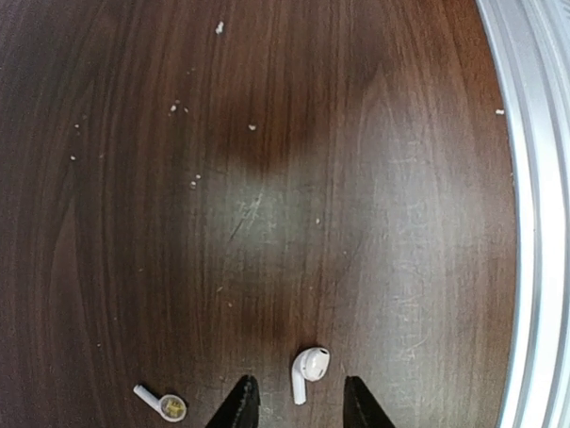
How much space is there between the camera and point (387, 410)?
0.143 m

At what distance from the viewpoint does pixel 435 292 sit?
0.150m

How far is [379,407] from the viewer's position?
0.227 feet

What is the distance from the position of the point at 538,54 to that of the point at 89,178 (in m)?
0.321

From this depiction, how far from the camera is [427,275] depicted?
0.151 m

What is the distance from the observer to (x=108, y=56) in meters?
0.180

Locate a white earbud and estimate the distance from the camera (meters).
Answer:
(308, 368), 0.136 meters

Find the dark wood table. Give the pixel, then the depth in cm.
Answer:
(270, 179), 16.2 cm

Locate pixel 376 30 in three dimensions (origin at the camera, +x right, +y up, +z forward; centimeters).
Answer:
(5.6, 11.5, 17.0)

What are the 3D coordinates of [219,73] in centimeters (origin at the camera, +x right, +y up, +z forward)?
(-3.8, 8.3, 17.2)

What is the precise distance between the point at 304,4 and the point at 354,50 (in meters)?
0.049

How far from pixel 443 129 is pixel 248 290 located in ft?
0.454

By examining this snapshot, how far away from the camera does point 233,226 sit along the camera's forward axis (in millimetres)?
160

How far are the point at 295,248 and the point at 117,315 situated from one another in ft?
0.357

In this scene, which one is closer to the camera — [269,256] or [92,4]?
[269,256]

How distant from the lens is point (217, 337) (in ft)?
0.503

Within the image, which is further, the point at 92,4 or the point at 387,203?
the point at 92,4

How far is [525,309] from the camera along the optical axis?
0.472ft
